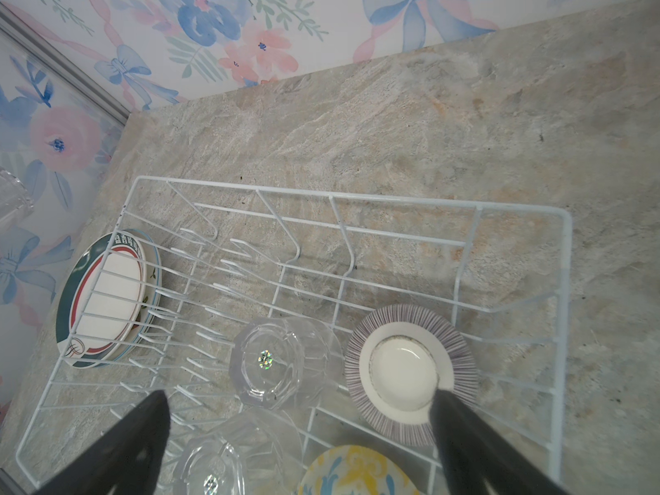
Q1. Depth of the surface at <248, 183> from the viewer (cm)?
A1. approximately 43.8 cm

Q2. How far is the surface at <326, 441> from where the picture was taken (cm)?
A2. approximately 28.9 cm

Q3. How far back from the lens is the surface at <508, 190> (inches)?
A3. approximately 12.5 in

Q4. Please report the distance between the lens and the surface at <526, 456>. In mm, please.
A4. approximately 246 mm

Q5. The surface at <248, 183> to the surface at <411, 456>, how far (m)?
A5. approximately 0.386 m

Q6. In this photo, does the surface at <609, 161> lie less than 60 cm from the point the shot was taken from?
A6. yes

